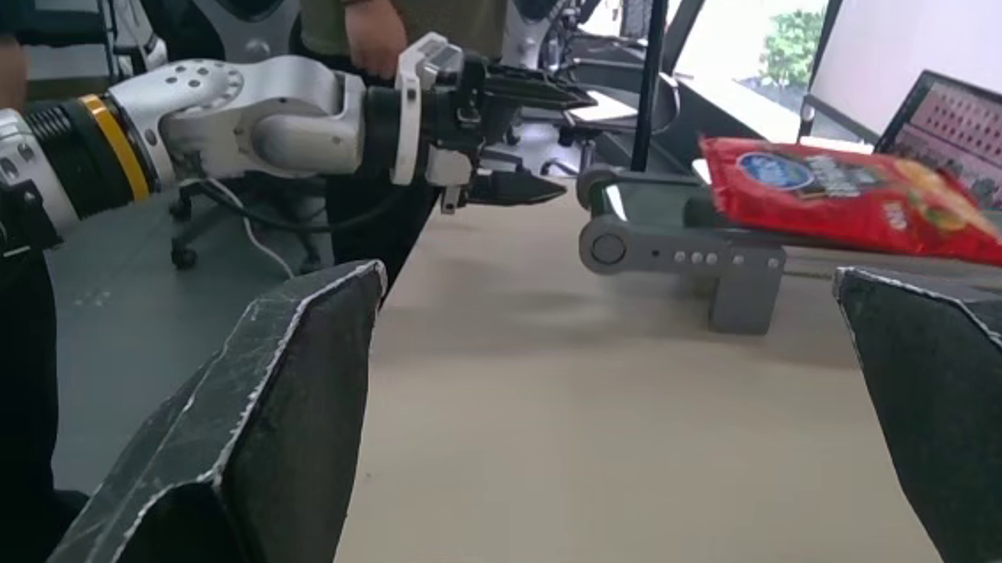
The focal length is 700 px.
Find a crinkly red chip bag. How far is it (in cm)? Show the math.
Location: (875, 202)
Edges: (712, 178), (987, 219)
Apparent span = √((987 - 712)² + (219 - 178)²) = 278 px
Physical span ≈ 17.7 cm
Distance = focal length · physical span / apparent span = 700 · 17.7 / 278 = 44.6 cm
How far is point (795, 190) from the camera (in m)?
0.45
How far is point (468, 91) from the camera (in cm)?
40.3
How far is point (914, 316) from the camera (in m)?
0.09
